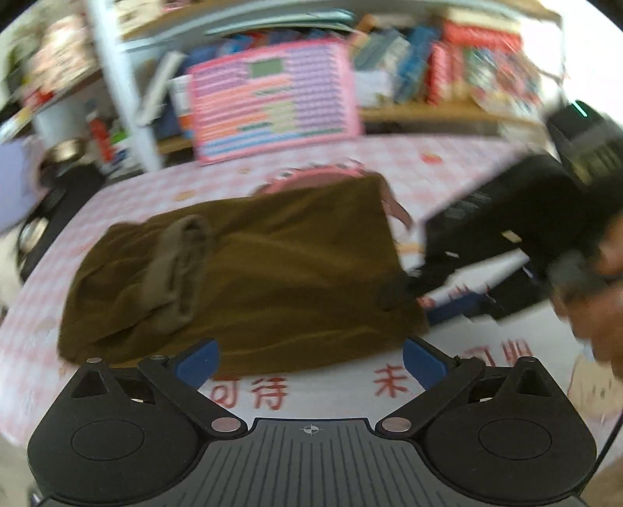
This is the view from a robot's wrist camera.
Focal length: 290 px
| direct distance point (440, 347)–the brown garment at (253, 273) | 16.9 cm. |
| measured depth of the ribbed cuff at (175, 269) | 24.0 cm. |
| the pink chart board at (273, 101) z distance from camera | 47.4 cm. |
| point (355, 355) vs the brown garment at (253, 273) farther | The brown garment at (253, 273). |
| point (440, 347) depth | 20.9 cm. |
